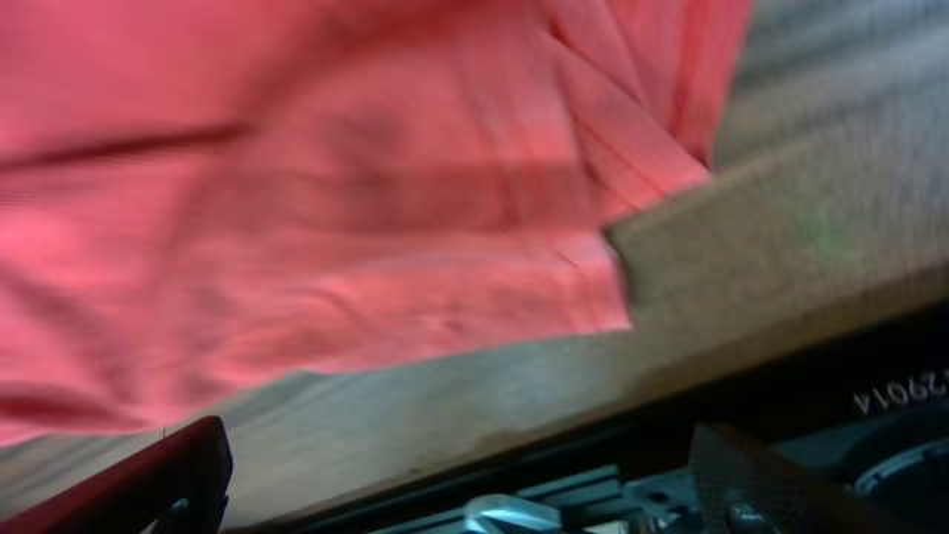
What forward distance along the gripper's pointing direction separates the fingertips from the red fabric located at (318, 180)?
3.8 cm
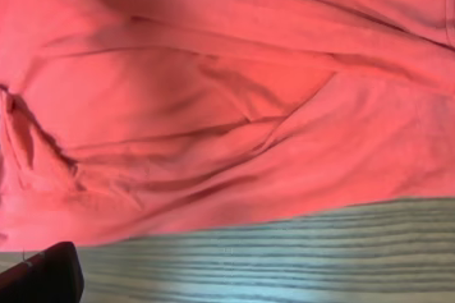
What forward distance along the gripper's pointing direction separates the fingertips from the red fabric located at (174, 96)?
30.7 cm
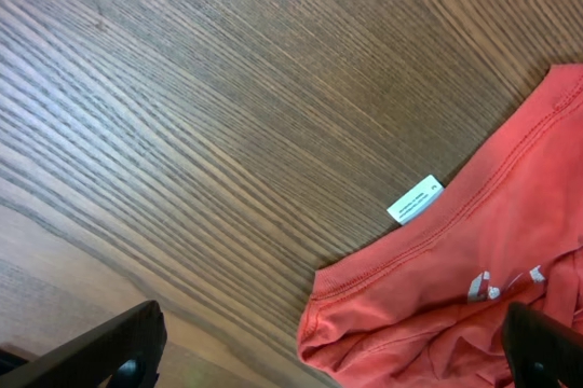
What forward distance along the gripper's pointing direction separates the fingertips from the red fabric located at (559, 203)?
10.6 cm
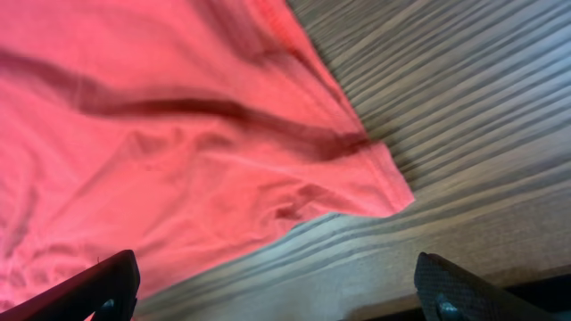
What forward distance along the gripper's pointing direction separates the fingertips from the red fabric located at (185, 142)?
13.3 cm
